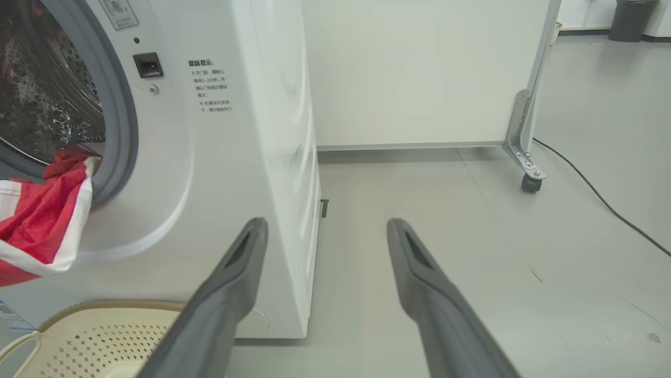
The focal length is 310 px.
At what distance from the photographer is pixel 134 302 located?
0.417 meters

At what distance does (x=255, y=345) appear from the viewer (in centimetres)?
51.0

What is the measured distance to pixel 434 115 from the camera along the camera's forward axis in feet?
3.025

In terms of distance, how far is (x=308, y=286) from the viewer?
55.1cm

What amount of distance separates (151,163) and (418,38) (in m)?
0.736

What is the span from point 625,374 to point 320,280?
1.732 ft

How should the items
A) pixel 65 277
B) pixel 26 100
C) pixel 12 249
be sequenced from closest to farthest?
1. pixel 12 249
2. pixel 65 277
3. pixel 26 100

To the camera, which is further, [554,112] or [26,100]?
[554,112]

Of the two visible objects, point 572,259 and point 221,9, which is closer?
point 221,9

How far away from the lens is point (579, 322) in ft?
1.724

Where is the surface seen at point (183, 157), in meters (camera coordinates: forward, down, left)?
(0.319, -0.034, 0.163)

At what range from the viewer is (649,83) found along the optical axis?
5.404 feet

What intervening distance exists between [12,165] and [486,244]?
0.876m

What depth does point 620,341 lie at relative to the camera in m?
0.491

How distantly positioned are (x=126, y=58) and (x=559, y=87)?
1958mm

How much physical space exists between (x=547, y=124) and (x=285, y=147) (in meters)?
1.251

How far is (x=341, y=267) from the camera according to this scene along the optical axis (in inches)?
26.29

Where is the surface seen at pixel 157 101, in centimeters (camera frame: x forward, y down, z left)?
(29.2, -8.5, 17.3)

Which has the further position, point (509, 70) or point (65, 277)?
point (509, 70)

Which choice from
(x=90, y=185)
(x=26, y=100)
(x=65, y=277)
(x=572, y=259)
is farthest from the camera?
(x=572, y=259)

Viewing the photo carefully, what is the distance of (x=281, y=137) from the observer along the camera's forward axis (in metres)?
0.388

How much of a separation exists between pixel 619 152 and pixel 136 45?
52.71 inches

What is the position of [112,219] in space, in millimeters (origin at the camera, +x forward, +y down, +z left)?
(366, 38, 288)
